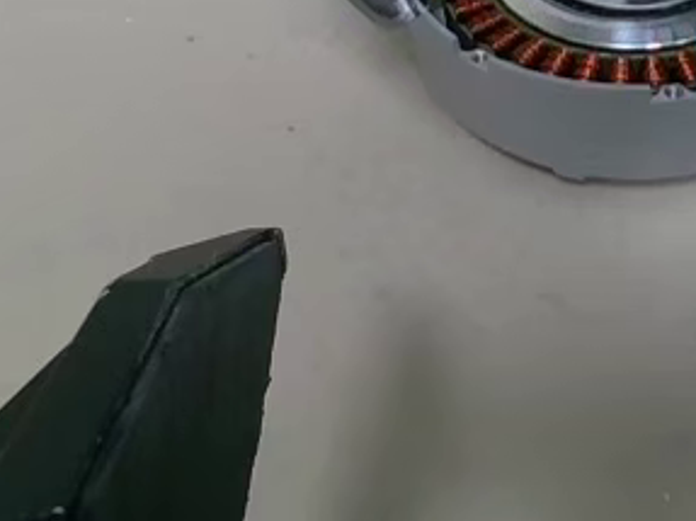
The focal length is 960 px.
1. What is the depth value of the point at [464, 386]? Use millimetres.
138
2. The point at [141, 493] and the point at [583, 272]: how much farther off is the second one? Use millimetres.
74
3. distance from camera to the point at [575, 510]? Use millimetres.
126
